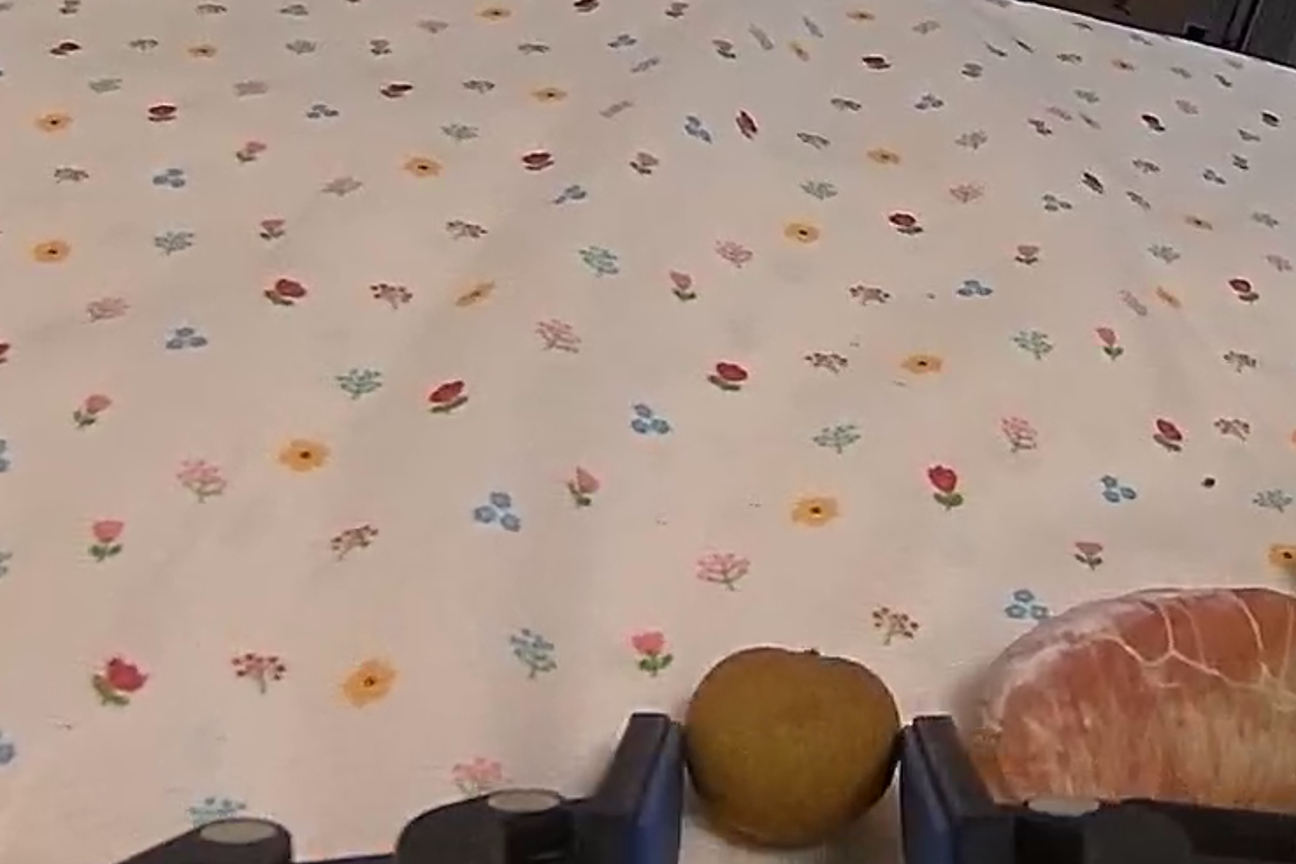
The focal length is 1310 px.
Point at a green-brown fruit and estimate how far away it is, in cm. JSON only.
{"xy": [787, 734], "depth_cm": 15.1}
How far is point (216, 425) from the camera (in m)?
0.197
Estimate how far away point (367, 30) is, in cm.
31.1
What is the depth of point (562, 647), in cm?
18.2
